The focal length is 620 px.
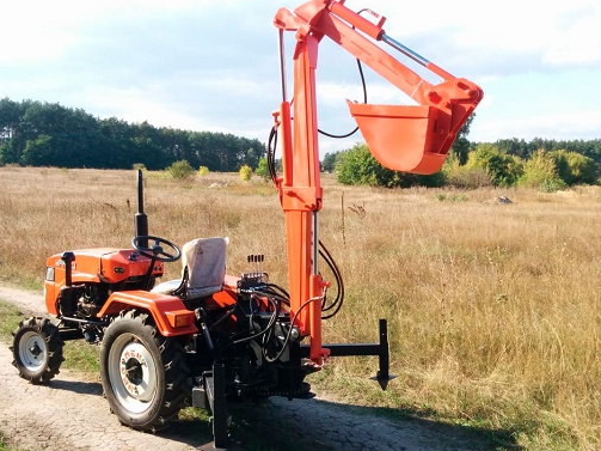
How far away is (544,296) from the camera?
7.16 meters

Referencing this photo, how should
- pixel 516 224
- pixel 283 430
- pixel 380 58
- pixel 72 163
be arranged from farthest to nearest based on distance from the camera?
pixel 72 163
pixel 516 224
pixel 283 430
pixel 380 58

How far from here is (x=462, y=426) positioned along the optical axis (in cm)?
514

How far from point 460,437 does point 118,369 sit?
2.84m

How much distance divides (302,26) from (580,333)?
12.5 feet

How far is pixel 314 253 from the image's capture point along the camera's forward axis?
4562 millimetres

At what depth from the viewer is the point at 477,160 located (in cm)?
5309

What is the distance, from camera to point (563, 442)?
471 centimetres

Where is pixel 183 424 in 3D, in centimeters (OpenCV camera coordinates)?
(-97, 165, 512)

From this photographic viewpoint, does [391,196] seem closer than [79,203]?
No

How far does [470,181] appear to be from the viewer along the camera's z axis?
150 feet

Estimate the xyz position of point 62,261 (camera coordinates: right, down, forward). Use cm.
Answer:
(-239, 36, 619)

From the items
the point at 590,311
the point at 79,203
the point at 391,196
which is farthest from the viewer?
the point at 391,196

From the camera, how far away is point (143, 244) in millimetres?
5834

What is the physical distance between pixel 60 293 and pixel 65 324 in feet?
1.37

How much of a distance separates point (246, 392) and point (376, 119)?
219 centimetres

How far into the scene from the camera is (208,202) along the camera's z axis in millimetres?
19671

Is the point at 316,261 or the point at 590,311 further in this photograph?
the point at 590,311

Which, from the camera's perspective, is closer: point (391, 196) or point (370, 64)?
point (370, 64)

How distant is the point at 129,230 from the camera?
1411 cm

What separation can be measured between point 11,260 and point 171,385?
9163 millimetres

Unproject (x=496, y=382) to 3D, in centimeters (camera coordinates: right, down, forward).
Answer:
(179, 143, 563)

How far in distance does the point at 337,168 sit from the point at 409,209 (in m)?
30.9
